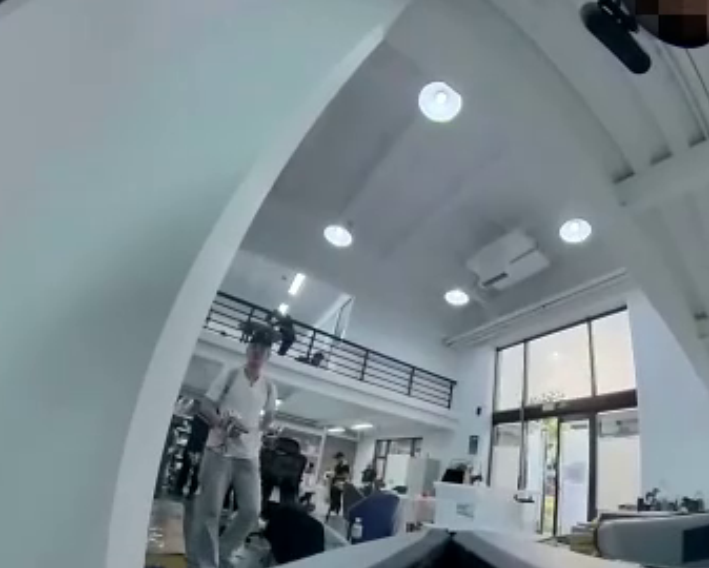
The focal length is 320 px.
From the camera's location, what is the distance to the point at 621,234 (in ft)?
4.725

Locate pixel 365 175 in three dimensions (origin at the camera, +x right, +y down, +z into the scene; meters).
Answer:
(0.141, -1.904, 5.803)

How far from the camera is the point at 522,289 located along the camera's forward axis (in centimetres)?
619.6

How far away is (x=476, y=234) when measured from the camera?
5.935m

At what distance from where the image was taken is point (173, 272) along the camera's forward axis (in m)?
0.292

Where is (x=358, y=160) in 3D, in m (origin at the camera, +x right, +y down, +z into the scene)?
(0.020, -2.099, 5.627)

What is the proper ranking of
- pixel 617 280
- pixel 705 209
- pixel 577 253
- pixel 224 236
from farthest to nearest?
pixel 577 253 → pixel 617 280 → pixel 705 209 → pixel 224 236

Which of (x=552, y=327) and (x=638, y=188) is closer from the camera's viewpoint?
(x=638, y=188)

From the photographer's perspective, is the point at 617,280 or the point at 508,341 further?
the point at 508,341

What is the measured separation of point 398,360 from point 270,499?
445.9 centimetres

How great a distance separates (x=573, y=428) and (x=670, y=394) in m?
1.913

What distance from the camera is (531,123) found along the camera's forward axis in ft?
3.988

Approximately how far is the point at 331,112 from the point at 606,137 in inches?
175.54

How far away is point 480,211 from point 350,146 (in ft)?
8.110

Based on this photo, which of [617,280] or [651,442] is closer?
[651,442]

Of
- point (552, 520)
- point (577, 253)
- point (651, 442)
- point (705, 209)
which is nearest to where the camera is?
point (705, 209)

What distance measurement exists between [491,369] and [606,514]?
14.761ft

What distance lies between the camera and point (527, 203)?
199.63 inches

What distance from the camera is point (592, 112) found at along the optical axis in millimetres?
1253

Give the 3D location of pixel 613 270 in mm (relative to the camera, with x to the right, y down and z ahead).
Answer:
(4484, -517, 4573)

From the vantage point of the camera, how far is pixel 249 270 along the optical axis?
7088 millimetres

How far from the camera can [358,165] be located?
18.645ft

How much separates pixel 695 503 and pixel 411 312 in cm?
670.0
